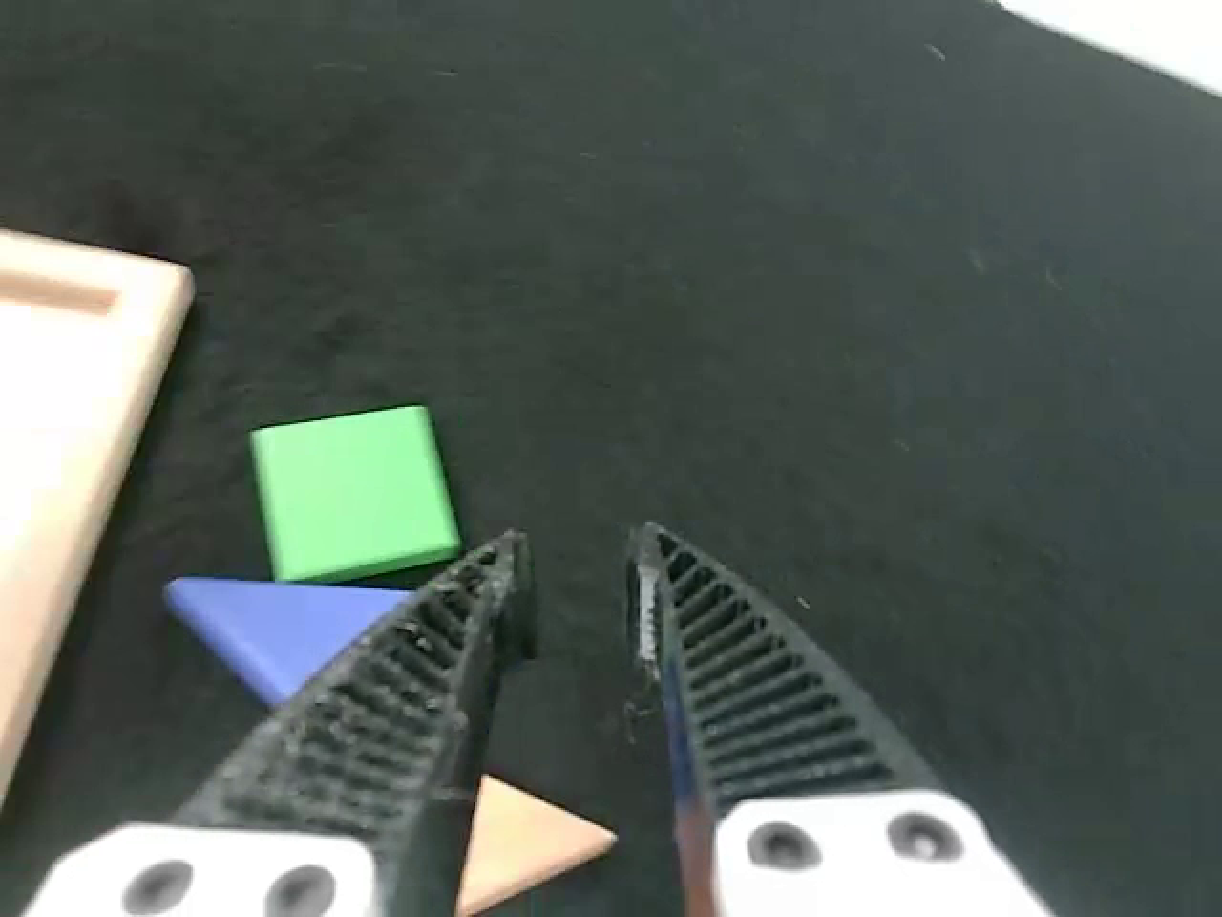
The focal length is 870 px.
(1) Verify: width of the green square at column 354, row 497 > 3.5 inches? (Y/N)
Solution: N
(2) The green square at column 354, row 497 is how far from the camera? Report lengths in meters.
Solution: The camera is 0.18 meters from the green square at column 354, row 497.
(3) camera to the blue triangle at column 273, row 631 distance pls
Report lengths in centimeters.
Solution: About 16 centimeters.
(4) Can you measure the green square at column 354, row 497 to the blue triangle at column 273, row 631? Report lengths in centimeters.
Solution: The distance is about 3 centimeters.
